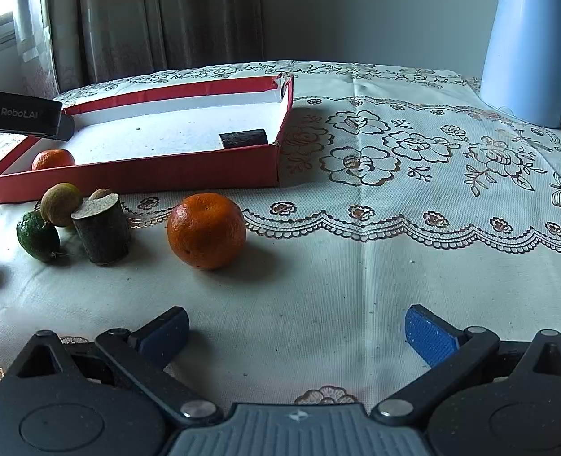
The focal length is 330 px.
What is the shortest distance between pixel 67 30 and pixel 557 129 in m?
1.05

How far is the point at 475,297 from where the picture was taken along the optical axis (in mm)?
156

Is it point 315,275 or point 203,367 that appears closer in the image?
point 203,367

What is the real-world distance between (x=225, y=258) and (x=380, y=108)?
29.3 cm

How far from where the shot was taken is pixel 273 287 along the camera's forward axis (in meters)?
0.17

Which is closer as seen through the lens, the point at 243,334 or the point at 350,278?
the point at 243,334

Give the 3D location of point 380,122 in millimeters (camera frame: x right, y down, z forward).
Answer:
(107, -114, 339)

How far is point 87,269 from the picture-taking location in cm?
18.9

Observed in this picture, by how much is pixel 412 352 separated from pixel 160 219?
180 mm

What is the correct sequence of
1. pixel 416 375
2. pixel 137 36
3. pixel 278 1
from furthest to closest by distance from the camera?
pixel 278 1 → pixel 137 36 → pixel 416 375

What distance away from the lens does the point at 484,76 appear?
1.358 feet

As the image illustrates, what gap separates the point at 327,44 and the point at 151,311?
1.20 metres

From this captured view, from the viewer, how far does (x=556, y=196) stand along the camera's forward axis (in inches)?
8.69

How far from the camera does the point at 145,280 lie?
181mm

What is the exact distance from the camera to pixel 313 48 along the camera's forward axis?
113.2 cm

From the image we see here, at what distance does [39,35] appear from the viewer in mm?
583

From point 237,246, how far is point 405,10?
1.07m

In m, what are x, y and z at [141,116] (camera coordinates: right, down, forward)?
(-0.179, -0.141, 0.387)

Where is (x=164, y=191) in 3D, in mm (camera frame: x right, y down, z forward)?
(-91, -28, 252)

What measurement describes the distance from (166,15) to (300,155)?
0.88 m

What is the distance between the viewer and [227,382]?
13.1 cm

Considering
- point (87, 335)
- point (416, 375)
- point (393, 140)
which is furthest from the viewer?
point (393, 140)

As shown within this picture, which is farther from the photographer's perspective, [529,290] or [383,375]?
[529,290]
